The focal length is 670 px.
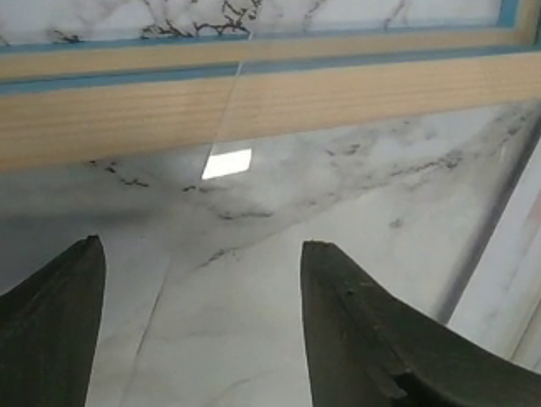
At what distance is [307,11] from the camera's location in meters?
0.17

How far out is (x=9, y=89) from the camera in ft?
0.38

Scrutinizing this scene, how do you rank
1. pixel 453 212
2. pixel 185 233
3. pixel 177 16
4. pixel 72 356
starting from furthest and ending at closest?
pixel 453 212, pixel 185 233, pixel 177 16, pixel 72 356

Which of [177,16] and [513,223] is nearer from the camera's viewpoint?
[177,16]

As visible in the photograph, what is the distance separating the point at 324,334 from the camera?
0.11 metres

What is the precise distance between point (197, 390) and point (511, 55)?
0.13 metres

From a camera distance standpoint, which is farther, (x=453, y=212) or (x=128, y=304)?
(x=453, y=212)

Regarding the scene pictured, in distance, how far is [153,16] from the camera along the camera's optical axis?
14.4 centimetres

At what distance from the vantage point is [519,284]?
263mm

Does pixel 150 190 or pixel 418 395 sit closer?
pixel 418 395

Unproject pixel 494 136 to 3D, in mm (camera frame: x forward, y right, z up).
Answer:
(228, 76, 23)

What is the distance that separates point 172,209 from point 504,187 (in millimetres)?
132

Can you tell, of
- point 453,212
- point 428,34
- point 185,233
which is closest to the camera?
point 185,233

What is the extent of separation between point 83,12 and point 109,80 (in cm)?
2.0

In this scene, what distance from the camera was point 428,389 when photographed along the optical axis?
6.8 centimetres

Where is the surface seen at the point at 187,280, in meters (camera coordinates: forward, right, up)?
(0.175, -0.022, -0.020)

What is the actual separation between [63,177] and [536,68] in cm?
13.7

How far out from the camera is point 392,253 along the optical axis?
0.720 feet

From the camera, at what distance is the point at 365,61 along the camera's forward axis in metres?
0.16

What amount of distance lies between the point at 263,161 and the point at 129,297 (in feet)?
0.16

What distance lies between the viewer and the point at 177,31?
14.9 centimetres

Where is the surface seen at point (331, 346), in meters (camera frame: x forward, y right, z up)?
(0.108, 0.010, -0.023)

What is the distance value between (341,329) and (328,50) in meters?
0.10
